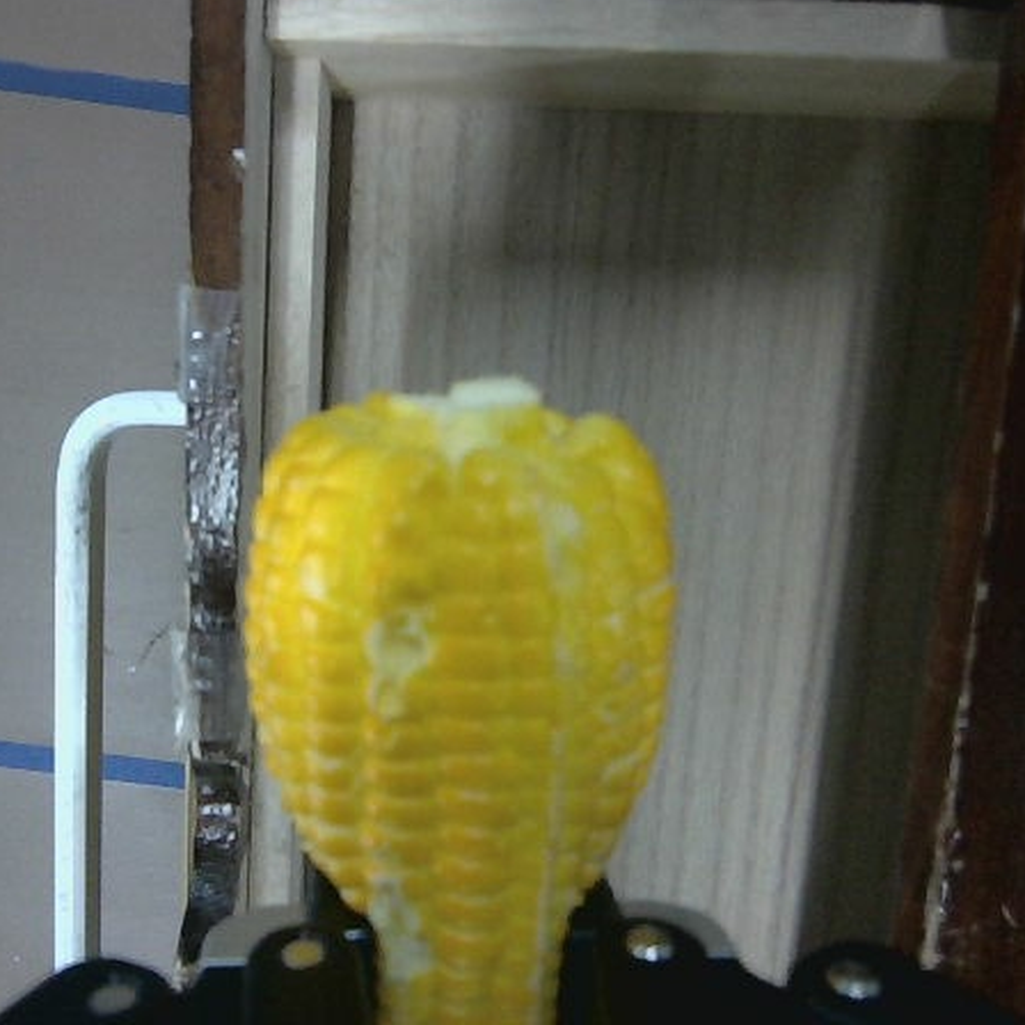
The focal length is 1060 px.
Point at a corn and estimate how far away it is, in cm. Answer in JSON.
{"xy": [458, 623], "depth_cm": 10.4}
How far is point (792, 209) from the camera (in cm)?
24.0
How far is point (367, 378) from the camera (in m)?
0.249
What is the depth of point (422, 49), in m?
0.203
